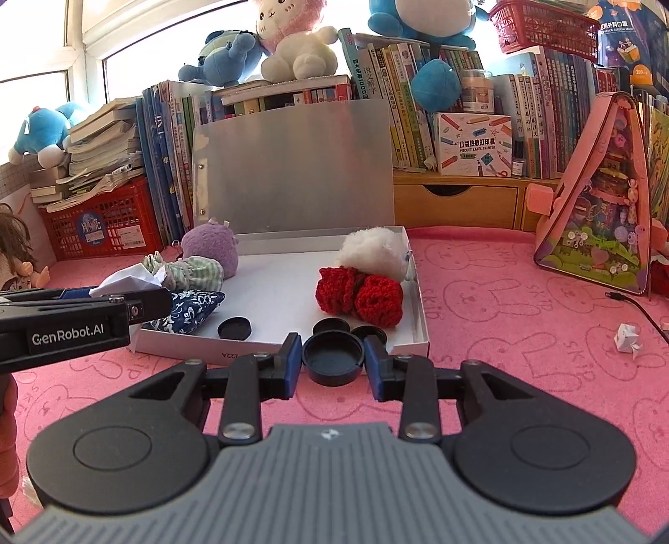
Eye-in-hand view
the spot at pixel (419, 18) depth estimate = 363 mm.
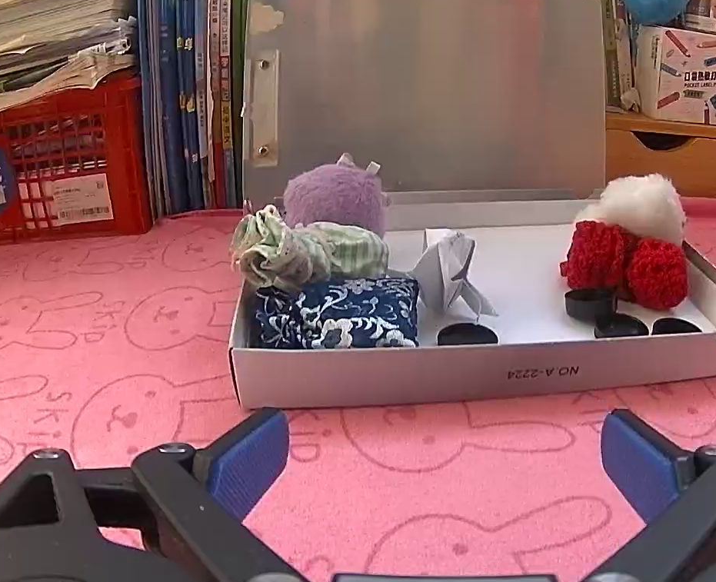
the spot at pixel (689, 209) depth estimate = 498 mm.
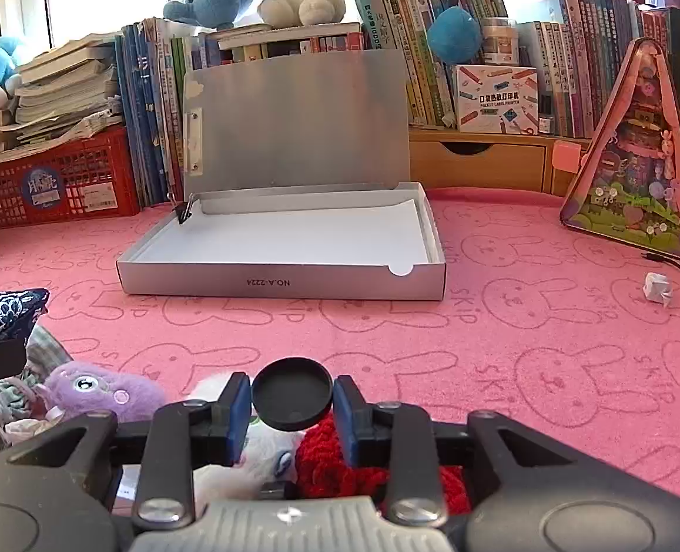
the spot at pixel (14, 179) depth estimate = 601 mm.
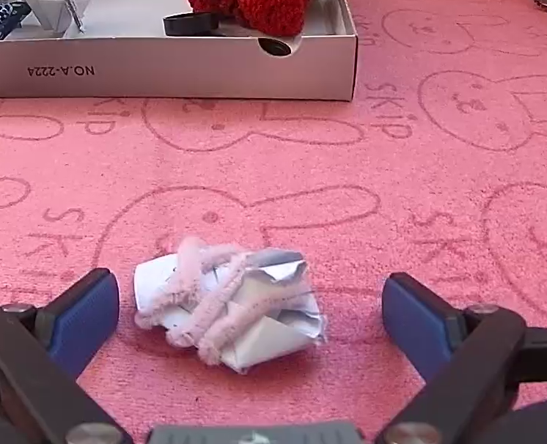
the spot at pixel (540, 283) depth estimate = 174 mm.
